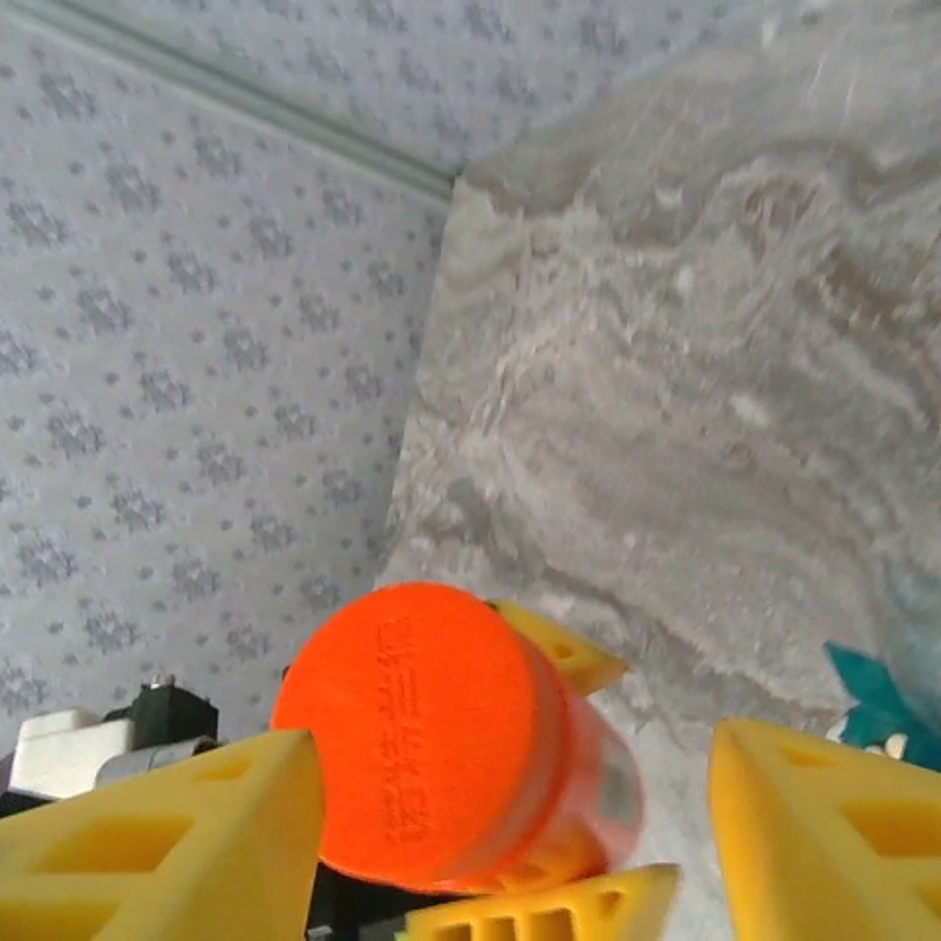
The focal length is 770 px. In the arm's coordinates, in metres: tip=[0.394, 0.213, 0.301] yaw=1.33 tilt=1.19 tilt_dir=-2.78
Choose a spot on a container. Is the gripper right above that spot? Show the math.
Container: pixel (479, 779)
Spot straight below the gripper: right of the picture
Gap right in the picture ~ -0.029 m
Gap up in the picture ~ -0.001 m
Picture right, in the arm's axes = (cos(yaw), sin(yaw)) = (cos(1.33), sin(1.33)) = (0.238, 0.971)
Picture up, in the arm's axes = (-sin(yaw), cos(yaw)) = (-0.971, 0.238)
Move = gap right * picture right + gap up * picture up = -0.029 * (0.238, 0.971) + (-0.001) * (-0.971, 0.238) = (-0.006, -0.028) m
Goal = tip + move = (0.394, 0.213) + (-0.006, -0.028) = (0.388, 0.185) m
Distance to move = sqrt((-0.006)**2 + (-0.028)**2) = 0.029 m
Lined up (within 0.02 m)? 0.029 >= 0.02, so no
